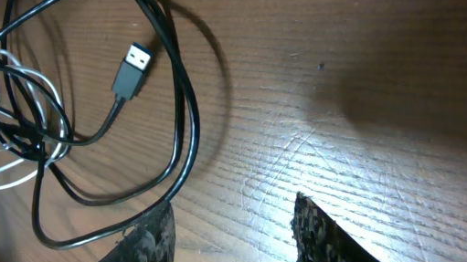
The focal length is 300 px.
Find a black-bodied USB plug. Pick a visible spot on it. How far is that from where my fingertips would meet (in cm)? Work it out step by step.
Where the fingertips would meet: pixel (226, 233), depth ≈ 9.5 cm
Black-bodied USB plug: pixel (131, 77), depth ≈ 17.4 cm
Ahead = object depth - fingertip depth = 17.4 - 9.5 = 7.9 cm
Right of the fingertips ≈ -5.6 cm
Down from the fingertips ≈ -6.3 cm
Straight-line distance = √(ahead² + right² + down²) = √(7.9² + (-5.6)² + (-6.3)²) = 11.6 cm
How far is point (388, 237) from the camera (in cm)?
12.3
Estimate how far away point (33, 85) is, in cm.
22.9
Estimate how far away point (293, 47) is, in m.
0.131
